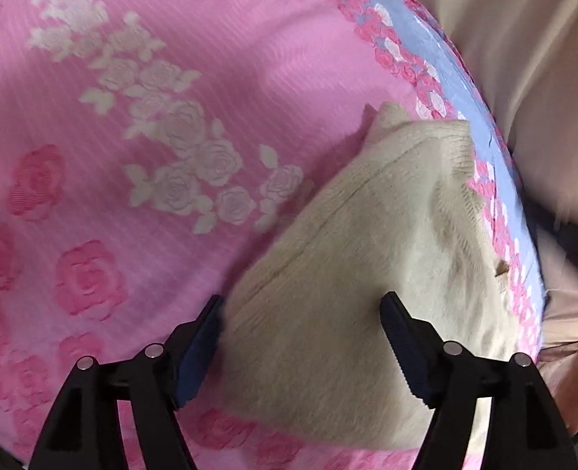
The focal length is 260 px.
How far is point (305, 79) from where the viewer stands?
15.3 cm

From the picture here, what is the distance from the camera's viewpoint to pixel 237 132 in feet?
0.408

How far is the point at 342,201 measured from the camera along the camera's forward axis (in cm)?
12.4

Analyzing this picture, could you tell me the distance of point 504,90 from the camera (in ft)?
1.143

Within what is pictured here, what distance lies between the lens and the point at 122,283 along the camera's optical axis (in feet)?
0.300

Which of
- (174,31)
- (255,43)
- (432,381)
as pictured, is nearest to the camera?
(432,381)

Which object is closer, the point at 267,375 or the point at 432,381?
the point at 432,381

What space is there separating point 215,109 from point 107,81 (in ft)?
0.193

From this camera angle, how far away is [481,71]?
0.366m

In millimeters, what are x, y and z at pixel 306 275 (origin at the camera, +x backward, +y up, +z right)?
(-112, -17, 7)

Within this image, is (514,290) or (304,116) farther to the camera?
(514,290)

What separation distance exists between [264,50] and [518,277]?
60.7 cm

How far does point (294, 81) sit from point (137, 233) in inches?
5.00

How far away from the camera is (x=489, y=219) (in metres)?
0.314

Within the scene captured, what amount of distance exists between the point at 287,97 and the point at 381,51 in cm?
16.2

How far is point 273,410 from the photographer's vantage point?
0.335 ft

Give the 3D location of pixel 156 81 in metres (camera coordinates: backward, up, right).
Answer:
(-0.099, 0.072, -0.065)
